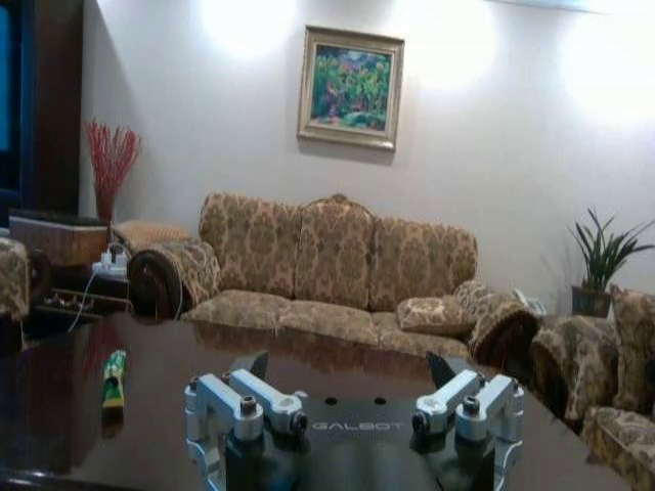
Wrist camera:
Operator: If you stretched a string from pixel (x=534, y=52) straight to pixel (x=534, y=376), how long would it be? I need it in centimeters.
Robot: 198.8
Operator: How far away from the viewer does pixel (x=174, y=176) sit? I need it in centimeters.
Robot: 273.7
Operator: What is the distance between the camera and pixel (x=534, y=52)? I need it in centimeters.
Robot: 263.5
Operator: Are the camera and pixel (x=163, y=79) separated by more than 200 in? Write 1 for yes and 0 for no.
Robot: 0
